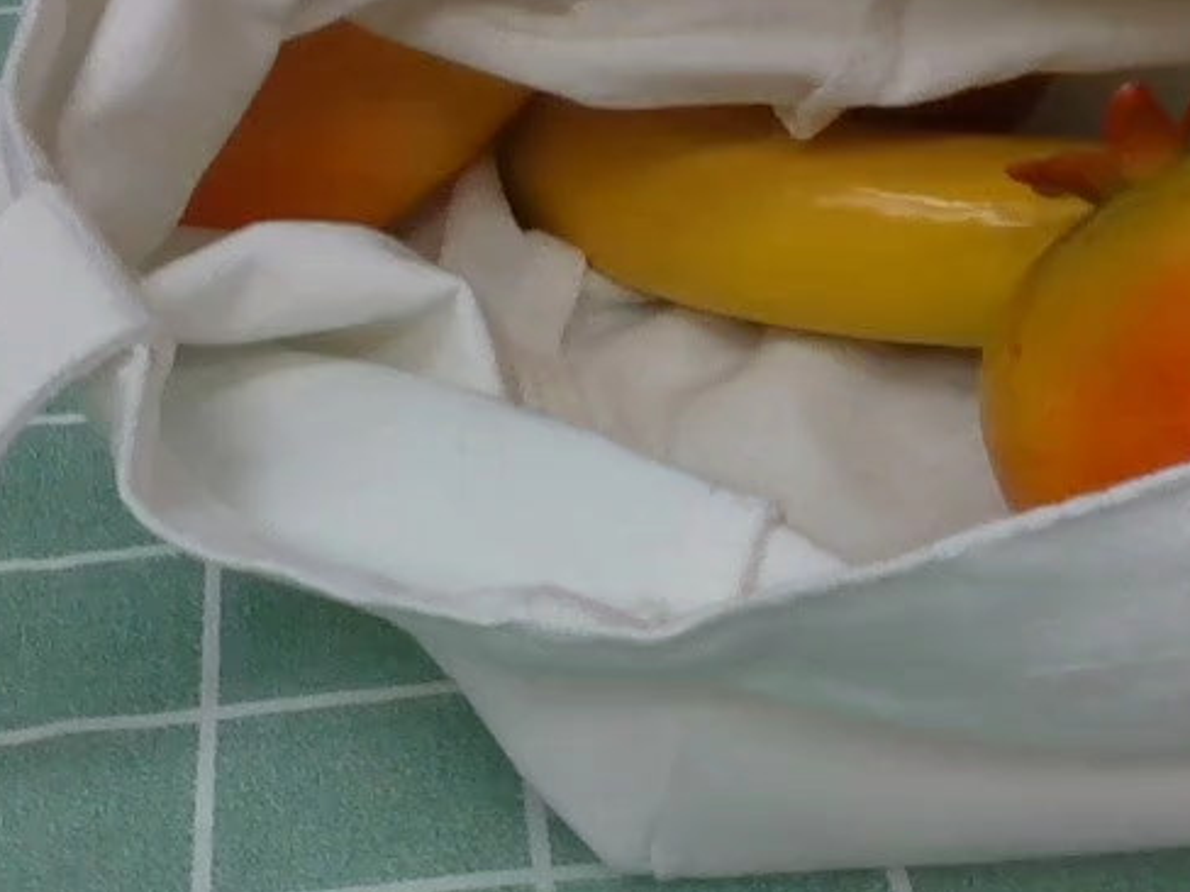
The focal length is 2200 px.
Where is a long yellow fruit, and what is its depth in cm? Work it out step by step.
Pixel: (864, 235)
Edge pixels: (779, 326), (800, 142)
Size in pixels = sqrt((800 - 779)**2 + (326 - 142)**2) = 185 px
Actual size ~ 3.2 cm
Distance = focal length * actual size / size in pixels = 2200 * 3.2 / 185 = 38.1 cm
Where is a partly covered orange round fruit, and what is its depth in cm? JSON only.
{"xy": [376, 118], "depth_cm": 36.0}
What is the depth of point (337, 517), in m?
0.280
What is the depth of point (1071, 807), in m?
0.277
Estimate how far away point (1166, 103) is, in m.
0.337
